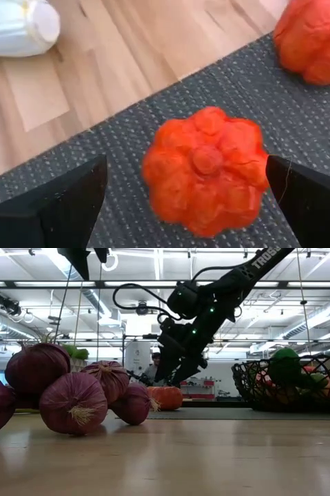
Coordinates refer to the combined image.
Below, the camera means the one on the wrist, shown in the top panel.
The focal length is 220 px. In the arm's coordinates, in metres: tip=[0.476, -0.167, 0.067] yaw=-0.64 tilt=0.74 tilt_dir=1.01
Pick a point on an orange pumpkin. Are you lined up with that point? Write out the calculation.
Orange pumpkin: at (205, 169)
Where the gripper would land if it went straight down: (191, 167)
Offset right in the picture ≈ 0.007 m
Offset up in the picture ≈ -0.001 m
Picture right, in the arm's axes = (cos(yaw), sin(yaw)) = (cos(-0.64), sin(-0.64)) = (0.802, -0.597)
Picture up, in the arm's axes = (-sin(yaw), cos(yaw)) = (0.597, 0.802)
Move = offset right × picture right + offset up × picture up = 0.007 × (0.802, -0.597) + (-0.001) × (0.597, 0.802) = (0.005, -0.005) m
New position = tip + move = (0.476, -0.167) + (0.005, -0.005) = (0.481, -0.172) m
Distance to move = √(0.005² + (-0.005)²) = 0.007 m
Lined up (within 0.02 m)? 0.007 < 0.02, so yes
